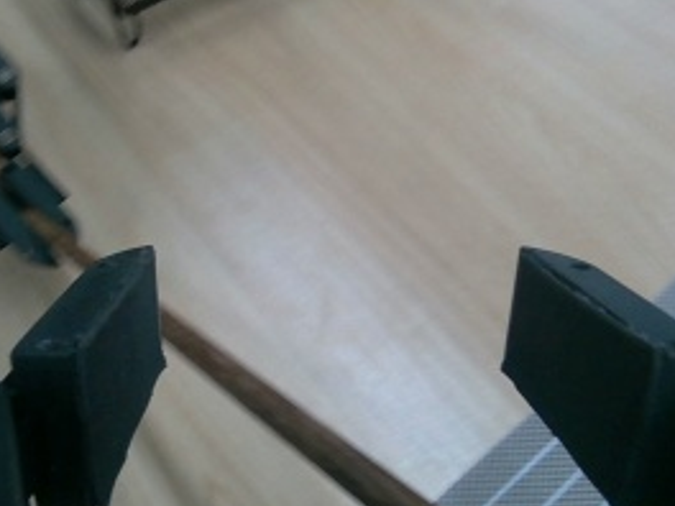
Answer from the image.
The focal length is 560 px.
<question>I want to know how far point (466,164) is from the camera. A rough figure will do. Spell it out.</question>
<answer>twenty-eight centimetres</answer>
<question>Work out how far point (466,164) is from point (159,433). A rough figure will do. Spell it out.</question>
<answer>nineteen centimetres</answer>
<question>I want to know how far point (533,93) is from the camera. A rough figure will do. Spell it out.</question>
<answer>thirty-one centimetres</answer>
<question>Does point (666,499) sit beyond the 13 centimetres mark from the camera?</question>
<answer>no</answer>
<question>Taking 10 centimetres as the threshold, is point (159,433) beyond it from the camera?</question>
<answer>yes</answer>
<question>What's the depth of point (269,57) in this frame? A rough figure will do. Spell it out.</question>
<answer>thirty-one centimetres</answer>
